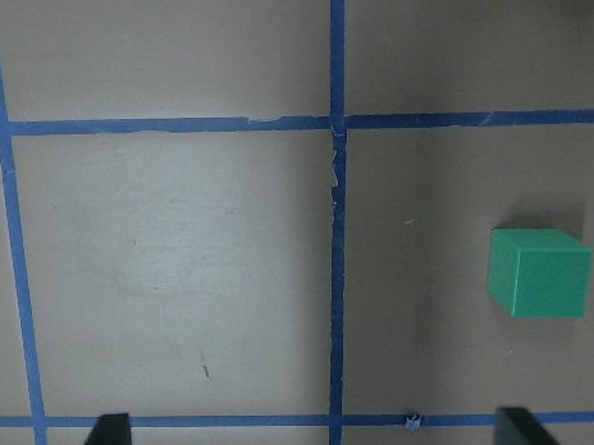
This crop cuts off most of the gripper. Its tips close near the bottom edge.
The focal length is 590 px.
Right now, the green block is twenty-eight centimetres from the gripper tips.
